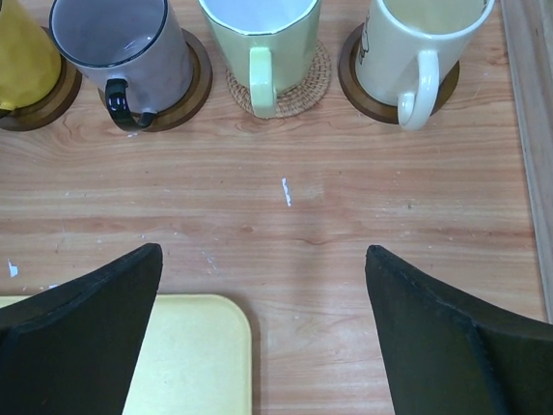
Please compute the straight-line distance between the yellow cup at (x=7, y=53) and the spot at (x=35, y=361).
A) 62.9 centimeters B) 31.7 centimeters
B)
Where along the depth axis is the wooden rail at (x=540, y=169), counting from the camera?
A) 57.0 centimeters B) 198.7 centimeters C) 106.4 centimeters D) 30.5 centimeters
D)
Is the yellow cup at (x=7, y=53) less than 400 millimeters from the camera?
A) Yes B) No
A)
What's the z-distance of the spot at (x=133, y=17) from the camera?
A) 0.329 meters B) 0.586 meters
A)
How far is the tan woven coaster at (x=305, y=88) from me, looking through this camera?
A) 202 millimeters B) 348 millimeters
B)
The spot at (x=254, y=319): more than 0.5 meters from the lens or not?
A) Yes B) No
B)
